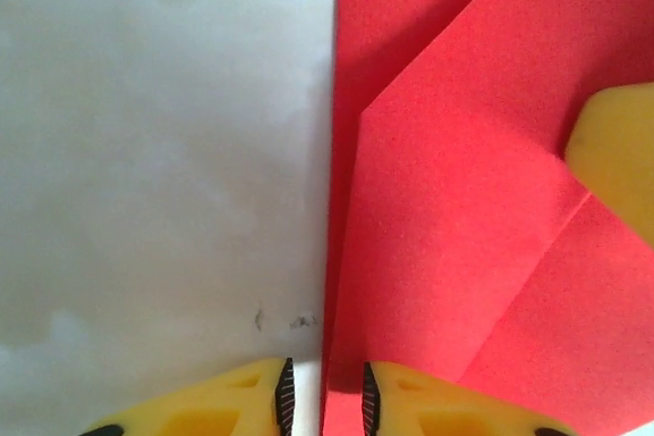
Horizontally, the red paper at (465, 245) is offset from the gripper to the right.
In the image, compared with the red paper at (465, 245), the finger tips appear lower.
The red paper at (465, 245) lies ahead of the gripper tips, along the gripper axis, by 0.014 metres.
